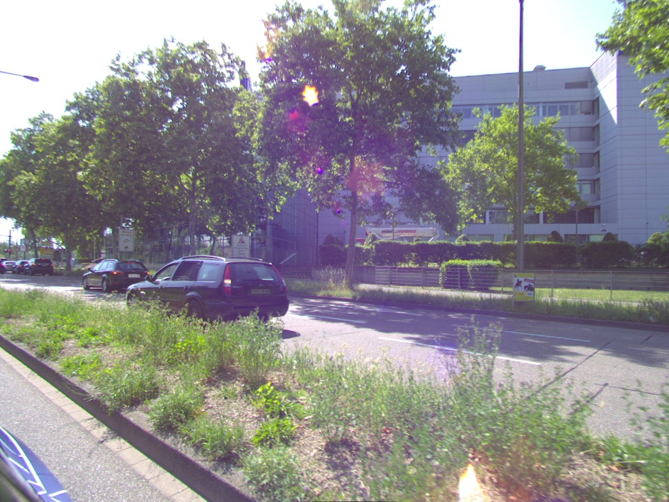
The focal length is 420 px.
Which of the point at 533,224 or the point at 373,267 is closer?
the point at 373,267

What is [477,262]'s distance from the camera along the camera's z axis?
2414cm

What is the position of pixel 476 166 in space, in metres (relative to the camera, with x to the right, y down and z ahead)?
(13.61, -7.83, 39.32)

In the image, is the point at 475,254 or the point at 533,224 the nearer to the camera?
the point at 475,254

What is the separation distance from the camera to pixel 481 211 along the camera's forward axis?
33.1m

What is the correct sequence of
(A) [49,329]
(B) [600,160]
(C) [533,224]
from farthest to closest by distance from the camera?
(C) [533,224] → (B) [600,160] → (A) [49,329]

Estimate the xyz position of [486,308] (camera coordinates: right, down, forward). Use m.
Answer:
(4.80, 1.74, 12.92)

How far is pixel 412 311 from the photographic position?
14057 millimetres

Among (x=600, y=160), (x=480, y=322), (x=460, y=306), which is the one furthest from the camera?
(x=600, y=160)

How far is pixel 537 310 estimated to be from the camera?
39.1 ft

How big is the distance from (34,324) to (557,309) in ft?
41.6

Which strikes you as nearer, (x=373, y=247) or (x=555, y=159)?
(x=373, y=247)

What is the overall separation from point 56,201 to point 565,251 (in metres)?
41.9

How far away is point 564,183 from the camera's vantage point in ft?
105

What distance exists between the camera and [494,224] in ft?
197

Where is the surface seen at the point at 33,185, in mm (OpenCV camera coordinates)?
(-25281, -5396, 36426)

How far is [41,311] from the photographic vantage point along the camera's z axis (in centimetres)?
948

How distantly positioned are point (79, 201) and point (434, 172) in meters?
31.3

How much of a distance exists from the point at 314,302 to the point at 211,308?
1.94 metres

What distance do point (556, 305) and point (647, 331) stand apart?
4111 millimetres

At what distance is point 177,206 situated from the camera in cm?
2969

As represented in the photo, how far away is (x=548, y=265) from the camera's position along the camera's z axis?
28.1m

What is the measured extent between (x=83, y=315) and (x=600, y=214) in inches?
2448
